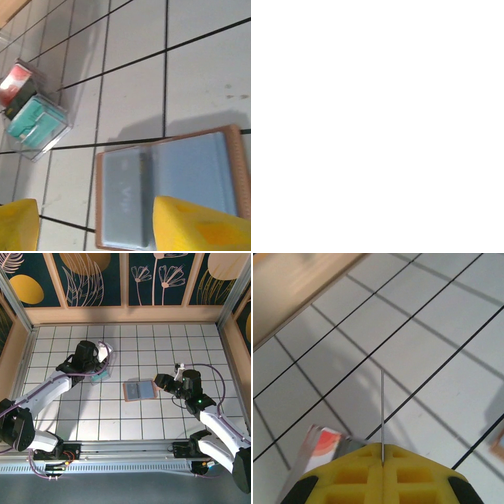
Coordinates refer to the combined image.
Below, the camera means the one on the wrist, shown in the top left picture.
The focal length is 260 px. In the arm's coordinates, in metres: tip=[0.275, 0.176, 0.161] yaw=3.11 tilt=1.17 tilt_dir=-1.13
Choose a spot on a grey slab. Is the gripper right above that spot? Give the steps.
Grey slab: pixel (125, 195)
Spot straight below the gripper: (248, 229)
Error right in the picture ≈ -0.101 m
Error up in the picture ≈ 0.040 m
Picture right, in the arm's axes = (cos(yaw), sin(yaw)) = (cos(3.11), sin(3.11)) = (-1.000, 0.032)
Picture up, in the arm's axes = (-sin(yaw), cos(yaw)) = (-0.032, -1.000)
Move = error right * picture right + error up * picture up = -0.101 * (-1.000, 0.032) + 0.040 * (-0.032, -1.000) = (0.100, -0.043) m
New position = tip + move = (0.275, 0.176) + (0.100, -0.043) = (0.375, 0.133) m
Distance to move = sqrt(0.100^2 + (-0.043)^2) = 0.109 m
Lined up (within 0.02 m)? 0.109 >= 0.02, so no
